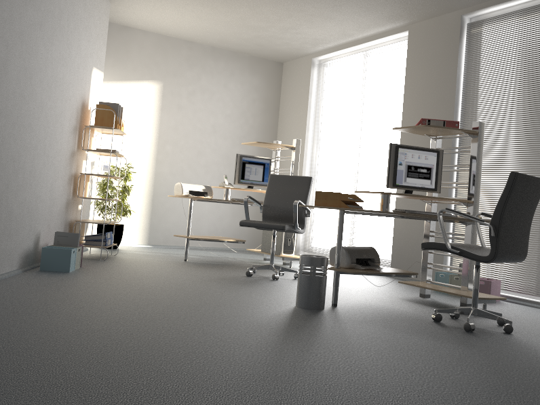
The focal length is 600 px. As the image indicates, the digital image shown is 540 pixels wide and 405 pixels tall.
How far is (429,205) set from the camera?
17.8 ft

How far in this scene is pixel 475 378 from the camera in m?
2.74

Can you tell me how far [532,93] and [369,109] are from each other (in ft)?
8.24

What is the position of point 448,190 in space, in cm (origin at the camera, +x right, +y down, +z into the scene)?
(190, -13, 637)

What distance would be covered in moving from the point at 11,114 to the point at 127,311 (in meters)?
1.81

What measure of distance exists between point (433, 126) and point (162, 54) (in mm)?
4783

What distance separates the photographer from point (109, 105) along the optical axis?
6510 millimetres

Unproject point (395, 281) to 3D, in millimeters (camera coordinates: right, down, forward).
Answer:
(1376, 863, 6632)

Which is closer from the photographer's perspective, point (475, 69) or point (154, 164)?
point (475, 69)

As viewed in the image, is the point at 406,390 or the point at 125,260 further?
the point at 125,260

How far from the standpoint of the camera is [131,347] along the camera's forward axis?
2773mm

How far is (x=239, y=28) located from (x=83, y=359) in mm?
6073

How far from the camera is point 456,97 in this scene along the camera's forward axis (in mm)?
6392

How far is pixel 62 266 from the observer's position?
16.8 feet

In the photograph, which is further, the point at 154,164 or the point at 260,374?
the point at 154,164

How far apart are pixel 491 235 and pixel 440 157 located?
1416 mm

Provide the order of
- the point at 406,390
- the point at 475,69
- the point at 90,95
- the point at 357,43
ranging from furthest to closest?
the point at 357,43 → the point at 90,95 → the point at 475,69 → the point at 406,390

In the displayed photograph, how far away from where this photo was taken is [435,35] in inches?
264

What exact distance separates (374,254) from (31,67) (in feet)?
10.1

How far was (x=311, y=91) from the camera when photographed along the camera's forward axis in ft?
28.9

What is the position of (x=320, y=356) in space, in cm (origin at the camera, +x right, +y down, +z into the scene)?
(24, 74, 290)

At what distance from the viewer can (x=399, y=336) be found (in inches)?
139

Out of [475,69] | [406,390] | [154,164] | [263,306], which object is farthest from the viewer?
[154,164]
